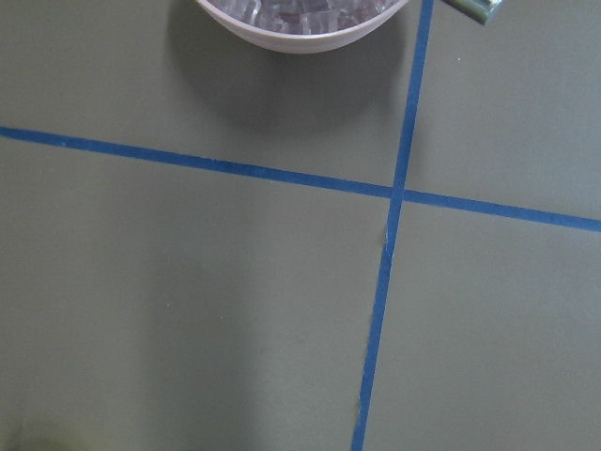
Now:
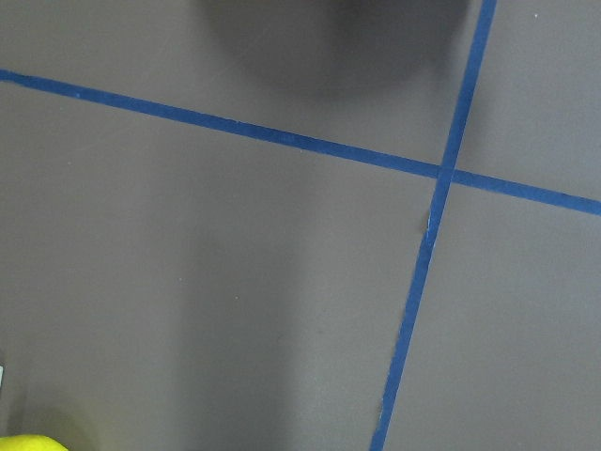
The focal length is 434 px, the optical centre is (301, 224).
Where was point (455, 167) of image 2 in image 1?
[405, 188]
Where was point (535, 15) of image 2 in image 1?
[459, 58]
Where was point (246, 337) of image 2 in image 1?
[233, 353]
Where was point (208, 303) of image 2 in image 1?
[195, 325]
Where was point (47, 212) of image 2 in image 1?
[38, 253]
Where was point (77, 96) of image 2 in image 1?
[63, 144]
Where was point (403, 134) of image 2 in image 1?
[358, 162]
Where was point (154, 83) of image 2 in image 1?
[135, 129]
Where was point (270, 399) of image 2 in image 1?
[259, 408]
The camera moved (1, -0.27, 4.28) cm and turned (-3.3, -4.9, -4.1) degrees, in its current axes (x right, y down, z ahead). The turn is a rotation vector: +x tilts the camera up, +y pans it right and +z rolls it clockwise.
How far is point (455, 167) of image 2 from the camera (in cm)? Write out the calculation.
Same point in image 1: (405, 188)
Lens distortion: small
Without the rotation = (405, 188) rotated by (3.3, 4.9, 4.1) degrees = (449, 171)
Parallax in x = 449 − 455 = -6 px, too small to triangulate
Depth ≈ 32.1 cm
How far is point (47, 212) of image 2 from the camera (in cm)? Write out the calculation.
Same point in image 1: (38, 253)
Lens distortion: small
Without the rotation = (38, 253) rotated by (3.3, 4.9, 4.1) degrees = (86, 211)
Parallax in x = 86 − 47 = 39 px
Pixels from centre = 86 − 301 = -215 px
Depth = (focal length × move right − pixels from centre × move ahead) ÷ parallax = (434 × 1 − (-215) × 4.28) ÷ 39 = (434 − (-920.2)) ÷ 39 = 1354.2 ÷ 39 = 34.7 cm
